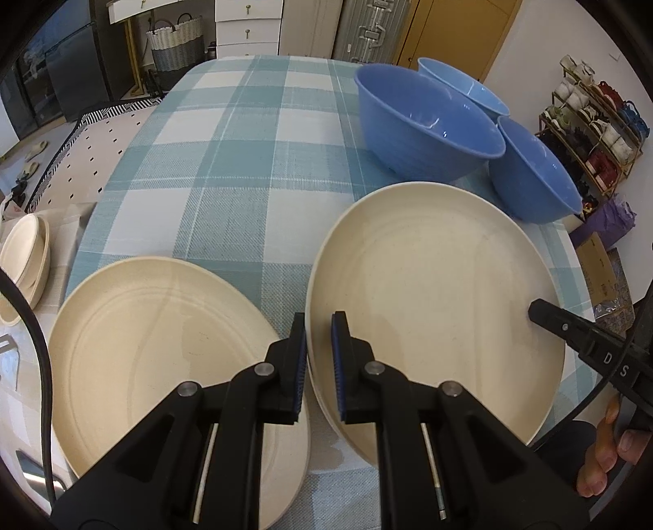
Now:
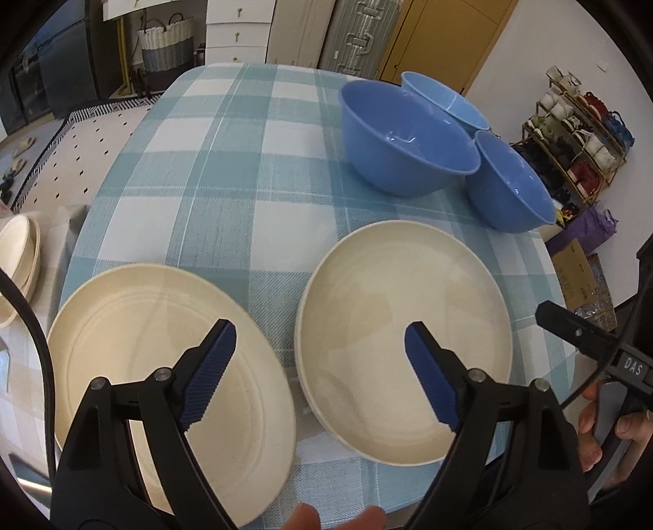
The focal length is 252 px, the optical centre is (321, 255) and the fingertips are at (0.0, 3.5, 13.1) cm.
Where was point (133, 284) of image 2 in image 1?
[138, 278]
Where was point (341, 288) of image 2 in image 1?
[359, 266]
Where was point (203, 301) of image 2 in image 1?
[211, 296]
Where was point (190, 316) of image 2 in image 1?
[198, 312]
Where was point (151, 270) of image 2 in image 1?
[156, 263]
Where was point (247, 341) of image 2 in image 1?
[258, 339]
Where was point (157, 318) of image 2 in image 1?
[163, 314]
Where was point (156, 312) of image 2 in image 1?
[163, 308]
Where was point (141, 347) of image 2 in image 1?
[147, 344]
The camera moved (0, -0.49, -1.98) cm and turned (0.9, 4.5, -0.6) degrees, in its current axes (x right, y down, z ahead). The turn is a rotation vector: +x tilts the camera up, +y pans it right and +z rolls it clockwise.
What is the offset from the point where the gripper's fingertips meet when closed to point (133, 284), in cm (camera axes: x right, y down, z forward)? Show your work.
In image 1: (138, 278)
Lens distortion: too large to triangulate
Estimated depth ≈ 17.0 cm
Right of the camera ≈ -16.0 cm
Down from the camera ≈ 2.5 cm
Offset = (right, down, depth) − fingertips = (-16.0, 2.5, 17.0) − (0.0, 3.5, 13.1) = (-16.0, -1.0, 3.9) cm
Is that point where the fingertips would close? no
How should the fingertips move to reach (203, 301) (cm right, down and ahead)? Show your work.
In image 1: (211, 296)
Lens distortion: too large to triangulate
Estimated depth ≈ 18.2 cm
Right of the camera ≈ -9.4 cm
Down from the camera ≈ 3.7 cm
Offset = (right, down, depth) − fingertips = (-9.4, 3.7, 18.2) − (0.0, 3.5, 13.1) = (-9.4, 0.2, 5.1) cm
Is that point where the fingertips would close? no
